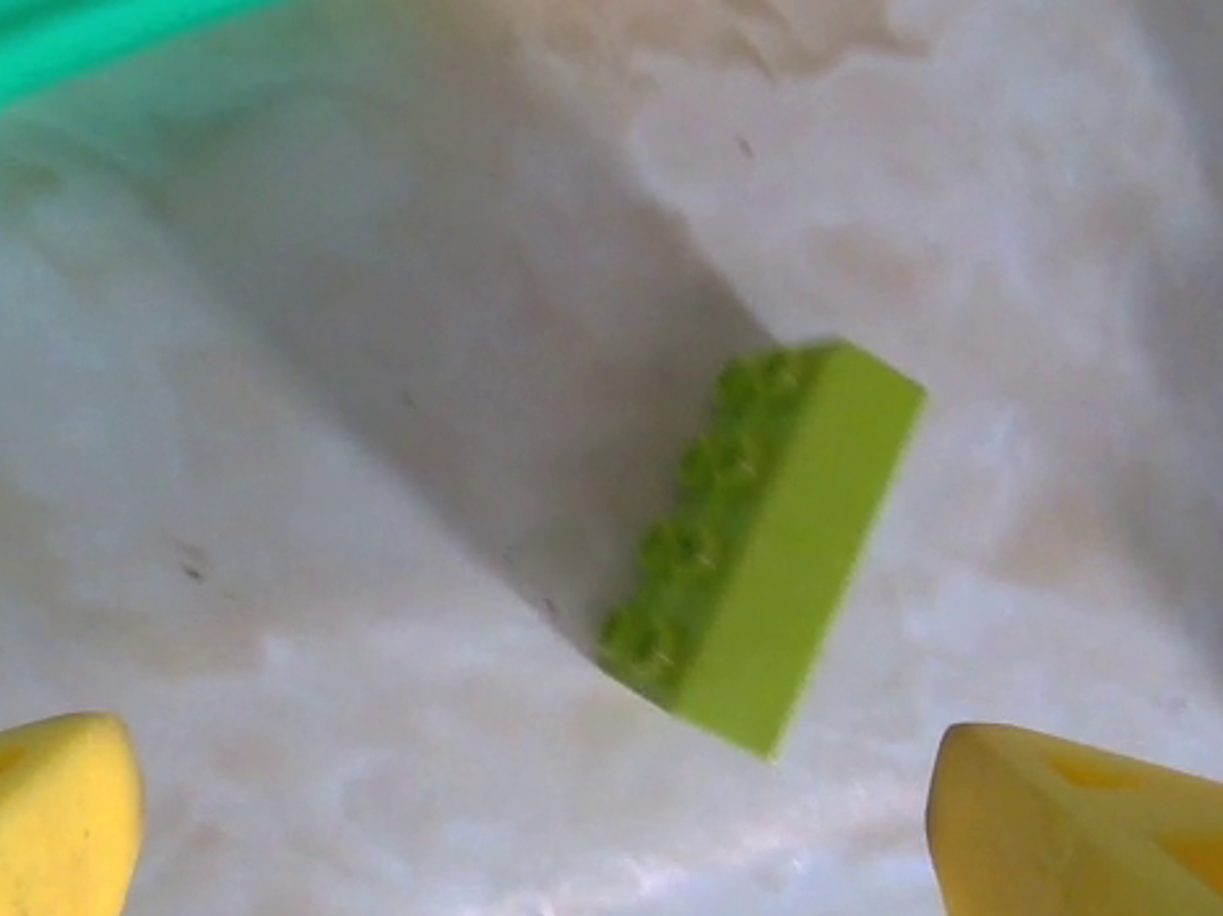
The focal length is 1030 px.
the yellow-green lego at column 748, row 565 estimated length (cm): 6.2
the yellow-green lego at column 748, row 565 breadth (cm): 3.2
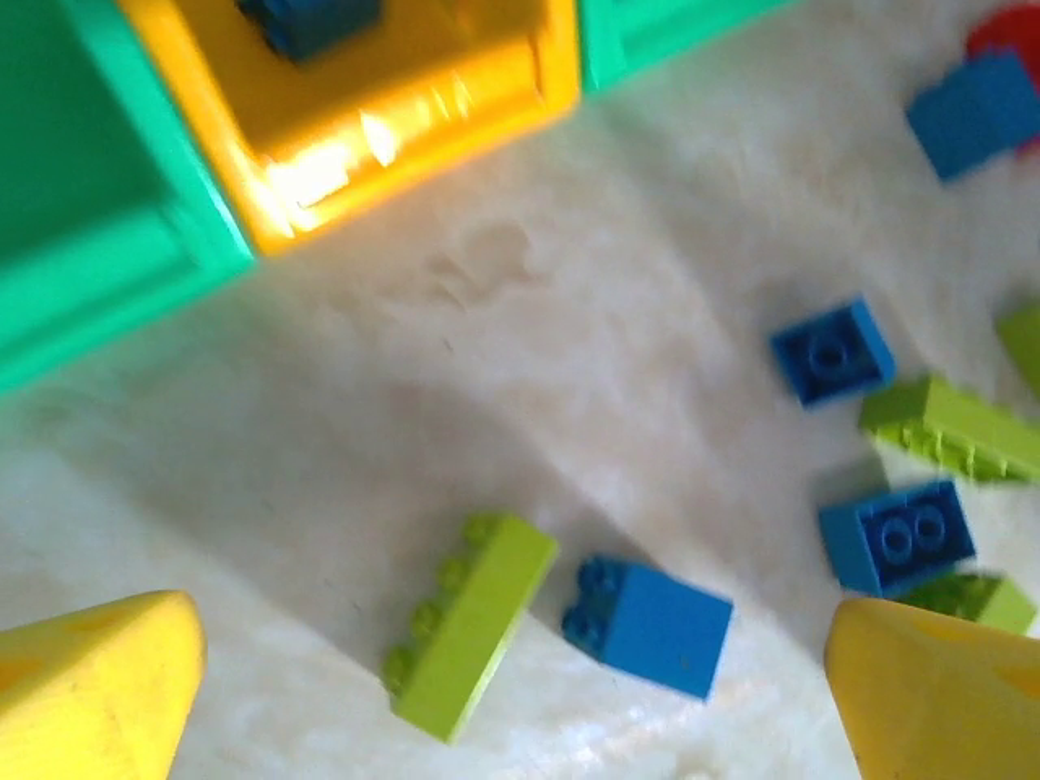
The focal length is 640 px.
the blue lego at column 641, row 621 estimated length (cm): 4.6
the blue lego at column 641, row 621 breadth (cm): 3.1
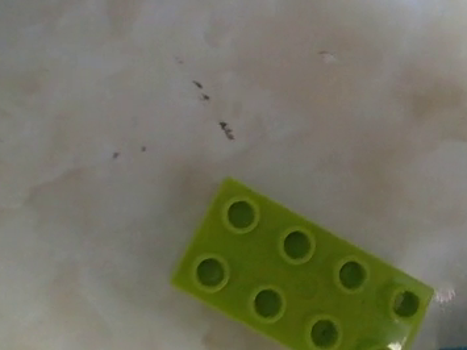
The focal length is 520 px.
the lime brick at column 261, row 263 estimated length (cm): 6.3
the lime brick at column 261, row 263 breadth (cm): 3.1
